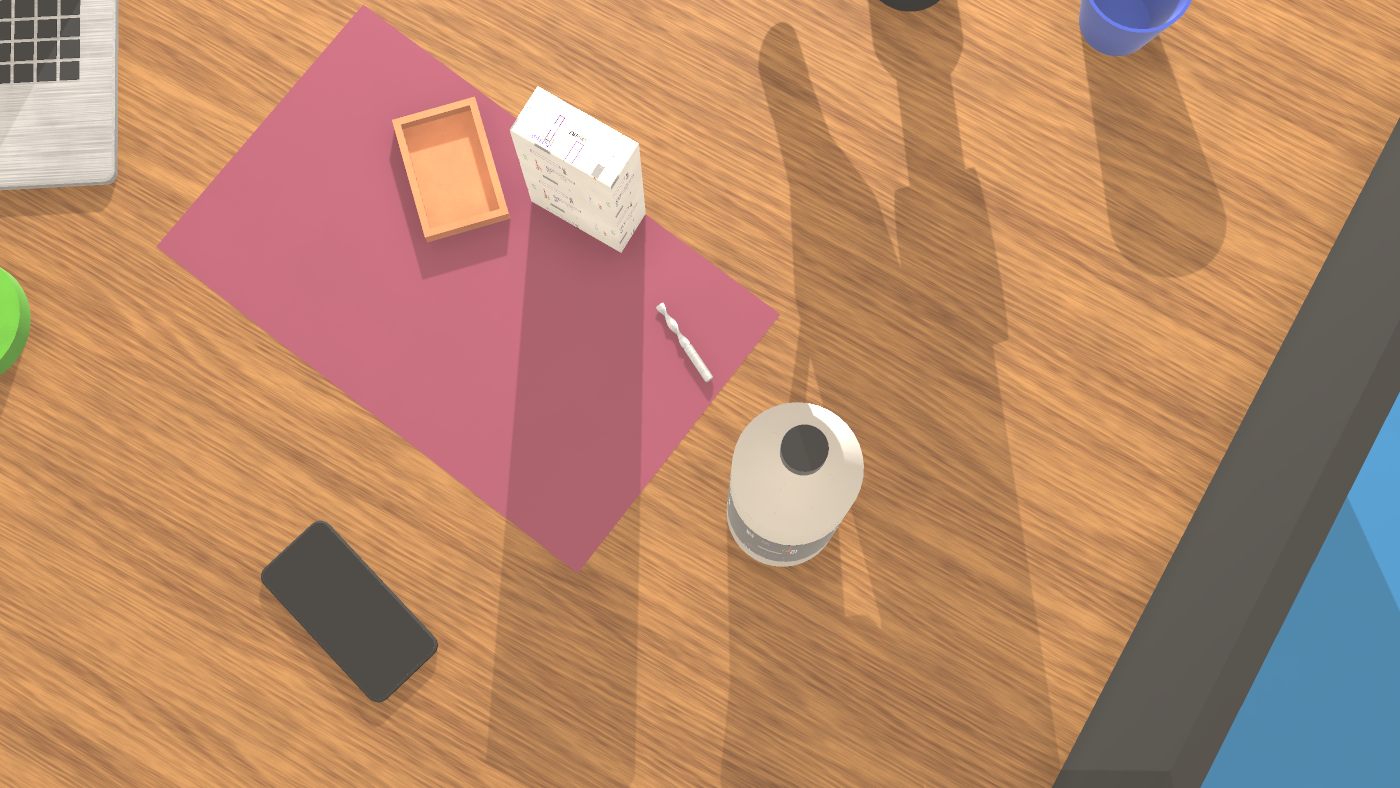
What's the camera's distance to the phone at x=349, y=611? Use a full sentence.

From where the picture was taken, the phone at x=349, y=611 is about 1.40 meters away.

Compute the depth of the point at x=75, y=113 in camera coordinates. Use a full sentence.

The distance from the camera to the point at x=75, y=113 comes out to 1.48 meters.

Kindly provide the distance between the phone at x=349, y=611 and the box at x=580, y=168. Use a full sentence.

Going straight from the phone at x=349, y=611 to the box at x=580, y=168 covers 0.40 meters.

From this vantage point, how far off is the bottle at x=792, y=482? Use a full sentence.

From the lens, the bottle at x=792, y=482 is about 1.15 meters away.

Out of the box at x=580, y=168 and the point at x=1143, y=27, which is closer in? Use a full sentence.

Between the box at x=580, y=168 and the point at x=1143, y=27, the one that comes first in depth is the box at x=580, y=168.

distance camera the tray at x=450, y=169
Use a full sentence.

The tray at x=450, y=169 lies at roughly 1.48 meters from the camera.

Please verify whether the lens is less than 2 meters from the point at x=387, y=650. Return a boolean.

True

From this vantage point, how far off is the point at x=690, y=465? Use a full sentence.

The point at x=690, y=465 appears at a camera distance of 1.43 meters.

